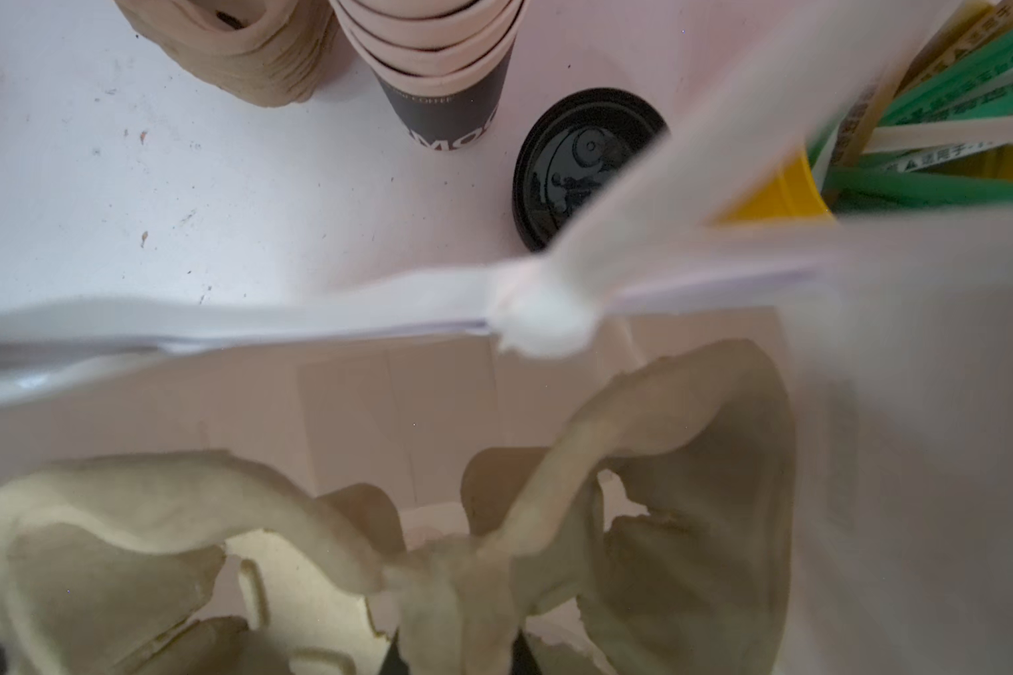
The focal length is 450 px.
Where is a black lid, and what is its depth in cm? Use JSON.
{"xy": [593, 131], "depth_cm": 27.2}
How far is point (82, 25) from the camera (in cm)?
30.9
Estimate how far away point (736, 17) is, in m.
0.29
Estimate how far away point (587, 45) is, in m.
0.29
